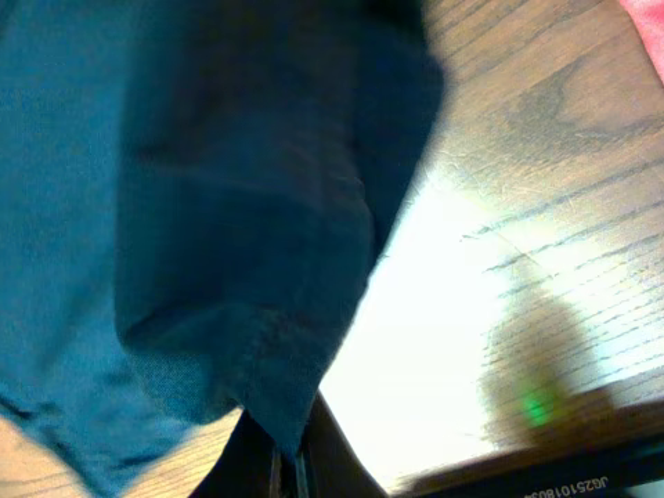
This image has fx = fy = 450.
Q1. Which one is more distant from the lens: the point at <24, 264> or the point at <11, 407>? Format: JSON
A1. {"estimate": "point at <11, 407>"}

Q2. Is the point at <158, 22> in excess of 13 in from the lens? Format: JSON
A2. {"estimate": false}

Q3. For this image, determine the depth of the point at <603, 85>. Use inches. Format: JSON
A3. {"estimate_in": 7.8}

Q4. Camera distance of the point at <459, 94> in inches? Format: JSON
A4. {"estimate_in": 8.0}

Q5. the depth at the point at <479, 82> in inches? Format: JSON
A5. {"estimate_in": 7.9}

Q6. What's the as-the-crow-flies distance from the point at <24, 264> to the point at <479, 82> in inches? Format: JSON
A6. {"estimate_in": 11.0}

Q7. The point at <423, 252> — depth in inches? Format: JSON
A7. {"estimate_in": 9.4}

